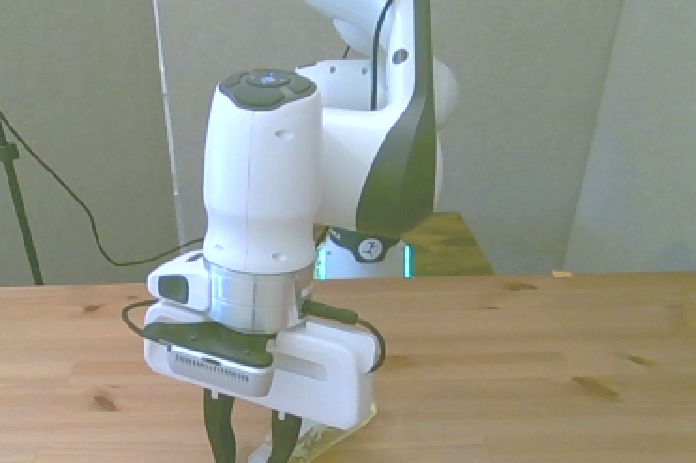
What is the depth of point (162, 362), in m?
0.64
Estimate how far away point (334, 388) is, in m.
0.57
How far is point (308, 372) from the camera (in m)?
0.58
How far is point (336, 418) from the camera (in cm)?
57.7
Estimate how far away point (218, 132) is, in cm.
50.6
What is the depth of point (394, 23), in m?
0.62
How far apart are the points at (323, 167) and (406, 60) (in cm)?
12.0
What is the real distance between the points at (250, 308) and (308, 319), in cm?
5.1
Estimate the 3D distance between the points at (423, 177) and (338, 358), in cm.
15.4
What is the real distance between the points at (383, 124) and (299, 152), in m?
0.11
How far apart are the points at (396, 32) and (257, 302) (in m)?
0.26
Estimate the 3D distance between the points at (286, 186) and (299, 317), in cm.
10.9
